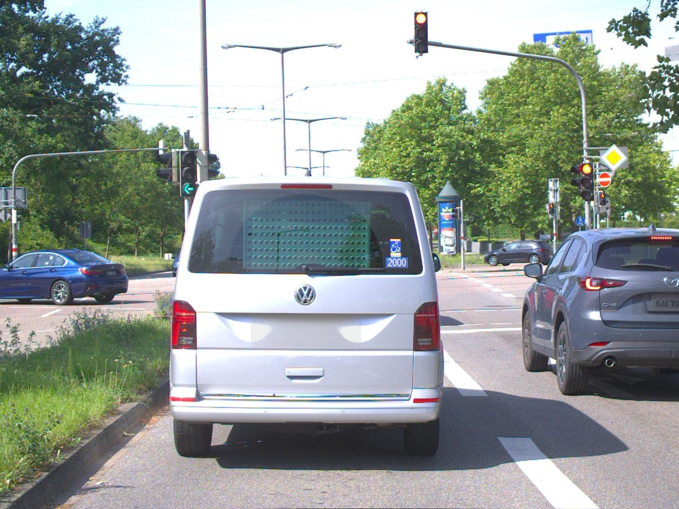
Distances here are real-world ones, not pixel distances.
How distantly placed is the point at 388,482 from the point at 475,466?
0.77 meters

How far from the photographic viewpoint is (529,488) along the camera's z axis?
900cm

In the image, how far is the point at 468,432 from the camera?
38.1 feet

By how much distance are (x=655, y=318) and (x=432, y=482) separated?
4.94 m

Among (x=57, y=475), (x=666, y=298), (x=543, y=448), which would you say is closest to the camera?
(x=57, y=475)

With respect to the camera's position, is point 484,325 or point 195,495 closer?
point 195,495

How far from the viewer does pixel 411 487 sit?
9.01 m

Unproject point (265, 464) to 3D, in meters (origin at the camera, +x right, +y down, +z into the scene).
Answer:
(-0.49, 1.40, 9.75)

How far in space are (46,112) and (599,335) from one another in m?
67.2

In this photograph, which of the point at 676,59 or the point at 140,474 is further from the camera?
the point at 676,59

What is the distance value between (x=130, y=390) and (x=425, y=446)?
3229 mm

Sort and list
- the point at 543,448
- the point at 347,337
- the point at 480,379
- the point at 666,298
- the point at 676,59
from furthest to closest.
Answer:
1. the point at 676,59
2. the point at 480,379
3. the point at 666,298
4. the point at 543,448
5. the point at 347,337

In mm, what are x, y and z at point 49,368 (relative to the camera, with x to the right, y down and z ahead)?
(-2826, 1108, 14222)

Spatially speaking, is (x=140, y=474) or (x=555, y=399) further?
(x=555, y=399)

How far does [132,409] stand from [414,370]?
335cm

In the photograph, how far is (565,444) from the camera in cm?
1100

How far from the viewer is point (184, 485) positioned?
29.8 ft

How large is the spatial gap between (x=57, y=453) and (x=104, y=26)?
72.1 meters

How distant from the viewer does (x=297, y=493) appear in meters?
8.80

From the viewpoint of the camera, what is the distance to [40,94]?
7412 cm

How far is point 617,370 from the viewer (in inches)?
553

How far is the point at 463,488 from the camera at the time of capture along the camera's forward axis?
909 centimetres

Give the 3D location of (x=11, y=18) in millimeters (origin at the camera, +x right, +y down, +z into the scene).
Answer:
(-16659, -11871, 74014)
